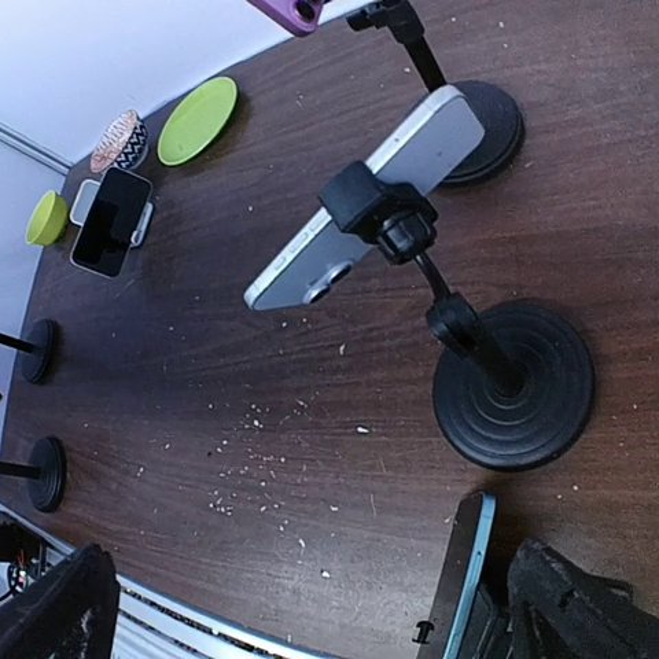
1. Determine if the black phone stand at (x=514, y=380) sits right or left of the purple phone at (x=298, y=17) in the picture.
right
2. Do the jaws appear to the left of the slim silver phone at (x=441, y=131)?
yes
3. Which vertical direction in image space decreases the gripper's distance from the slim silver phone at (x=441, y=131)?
up
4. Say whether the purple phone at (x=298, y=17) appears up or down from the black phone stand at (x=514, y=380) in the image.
up
